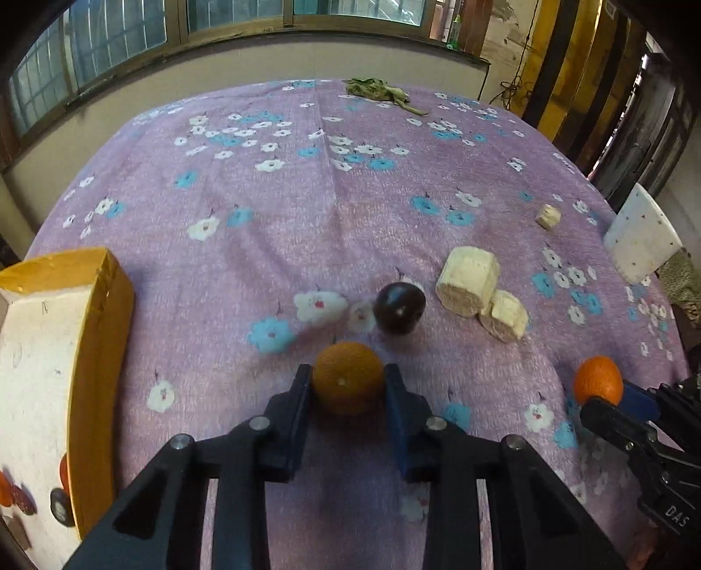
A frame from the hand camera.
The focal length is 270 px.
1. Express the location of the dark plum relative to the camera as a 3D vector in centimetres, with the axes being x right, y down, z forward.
(2.6, 0.3, 12.9)
